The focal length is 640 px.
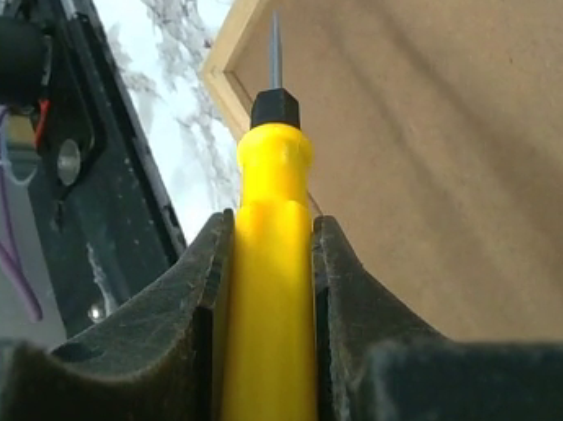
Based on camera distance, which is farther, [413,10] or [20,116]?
[20,116]

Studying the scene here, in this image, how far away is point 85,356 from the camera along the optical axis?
76 mm

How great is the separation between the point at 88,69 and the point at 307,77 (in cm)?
21.5

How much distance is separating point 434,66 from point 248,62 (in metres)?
0.104

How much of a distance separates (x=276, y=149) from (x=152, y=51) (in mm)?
247

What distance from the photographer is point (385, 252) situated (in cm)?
22.9

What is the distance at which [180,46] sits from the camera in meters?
0.347

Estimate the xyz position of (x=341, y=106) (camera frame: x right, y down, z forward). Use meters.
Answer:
(0.023, -0.040, 0.242)

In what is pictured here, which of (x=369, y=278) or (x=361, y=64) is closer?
(x=369, y=278)

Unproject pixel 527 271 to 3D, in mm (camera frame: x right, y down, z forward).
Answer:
(72, 18, 186)

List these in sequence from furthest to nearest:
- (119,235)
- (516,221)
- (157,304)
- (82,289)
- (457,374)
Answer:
(82,289) > (119,235) > (516,221) > (157,304) > (457,374)

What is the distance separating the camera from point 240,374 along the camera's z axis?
10.2 centimetres

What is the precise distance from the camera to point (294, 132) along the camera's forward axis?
0.497 feet

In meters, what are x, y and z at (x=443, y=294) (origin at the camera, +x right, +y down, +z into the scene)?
(0.053, 0.027, 0.211)

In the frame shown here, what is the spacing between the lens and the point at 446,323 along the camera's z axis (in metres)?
0.210

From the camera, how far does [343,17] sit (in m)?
0.238

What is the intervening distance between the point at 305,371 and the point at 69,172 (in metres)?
0.355

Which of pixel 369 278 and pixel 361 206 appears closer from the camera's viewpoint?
pixel 369 278

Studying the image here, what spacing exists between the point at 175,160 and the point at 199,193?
29mm

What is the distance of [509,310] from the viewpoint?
192 millimetres

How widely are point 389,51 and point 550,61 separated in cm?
6.3

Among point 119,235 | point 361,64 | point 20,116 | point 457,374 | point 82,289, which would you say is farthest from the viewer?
point 20,116

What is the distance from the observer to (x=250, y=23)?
27.8 centimetres
